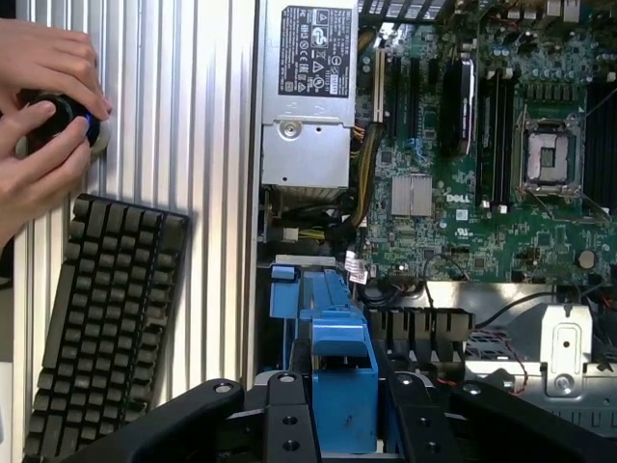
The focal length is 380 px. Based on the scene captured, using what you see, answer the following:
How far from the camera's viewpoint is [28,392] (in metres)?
0.44

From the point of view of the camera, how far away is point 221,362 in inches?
17.61

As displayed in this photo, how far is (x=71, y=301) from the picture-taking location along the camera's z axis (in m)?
0.41

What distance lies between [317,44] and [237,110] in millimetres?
191

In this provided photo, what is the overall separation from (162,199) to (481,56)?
0.40 meters

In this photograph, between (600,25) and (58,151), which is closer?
(58,151)

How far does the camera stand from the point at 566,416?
0.35m

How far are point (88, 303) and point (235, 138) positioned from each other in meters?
0.24

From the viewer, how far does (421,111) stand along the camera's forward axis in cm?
42.3

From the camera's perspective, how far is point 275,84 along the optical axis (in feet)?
0.89

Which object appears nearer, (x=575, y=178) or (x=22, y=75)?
(x=22, y=75)

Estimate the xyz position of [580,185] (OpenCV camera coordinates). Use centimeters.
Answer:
(31.0, -5.7, 42.6)

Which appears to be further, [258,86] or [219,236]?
[219,236]

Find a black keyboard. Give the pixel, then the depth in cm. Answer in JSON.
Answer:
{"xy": [106, 309], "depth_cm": 40.9}

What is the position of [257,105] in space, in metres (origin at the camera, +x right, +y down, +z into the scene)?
(-0.036, -0.092, 0.268)

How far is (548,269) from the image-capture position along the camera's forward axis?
0.43m

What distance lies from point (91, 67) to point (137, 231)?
0.18m

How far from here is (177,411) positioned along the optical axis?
0.09 metres
